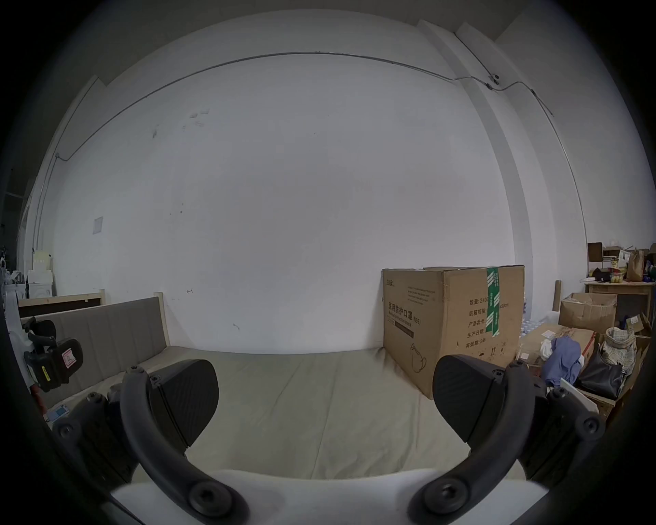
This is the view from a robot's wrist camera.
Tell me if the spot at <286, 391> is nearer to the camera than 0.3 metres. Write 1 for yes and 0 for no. 0
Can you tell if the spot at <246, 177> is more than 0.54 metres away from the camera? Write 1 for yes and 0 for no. 1
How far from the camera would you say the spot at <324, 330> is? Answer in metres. About 1.121 metres.
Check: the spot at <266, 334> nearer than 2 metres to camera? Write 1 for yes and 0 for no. 1
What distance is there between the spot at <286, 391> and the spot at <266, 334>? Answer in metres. Looks like 0.471 metres.
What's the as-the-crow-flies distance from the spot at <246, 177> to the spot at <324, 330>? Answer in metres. The distance is about 1.084 metres.
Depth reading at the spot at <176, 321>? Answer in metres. Close to 1.048 metres.
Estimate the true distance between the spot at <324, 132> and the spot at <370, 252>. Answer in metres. Estimated: 0.891 metres.
